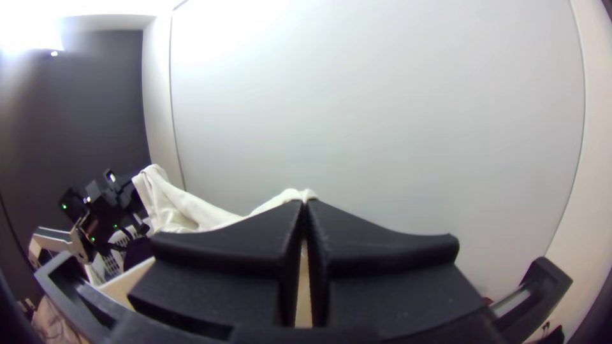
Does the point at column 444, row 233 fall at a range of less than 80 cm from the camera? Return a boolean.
true
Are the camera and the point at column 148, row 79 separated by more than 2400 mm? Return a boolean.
false
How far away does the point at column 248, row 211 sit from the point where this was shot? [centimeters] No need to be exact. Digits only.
94
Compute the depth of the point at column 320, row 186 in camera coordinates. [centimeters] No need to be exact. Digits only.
73
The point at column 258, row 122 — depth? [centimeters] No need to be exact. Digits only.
79
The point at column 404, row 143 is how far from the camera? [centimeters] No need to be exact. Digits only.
57
